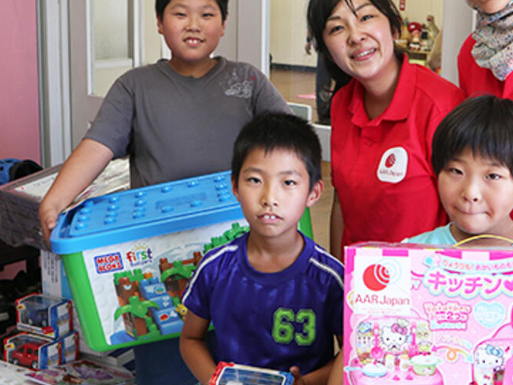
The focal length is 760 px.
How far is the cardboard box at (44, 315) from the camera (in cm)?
221.1
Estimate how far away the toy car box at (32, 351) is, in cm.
210.2
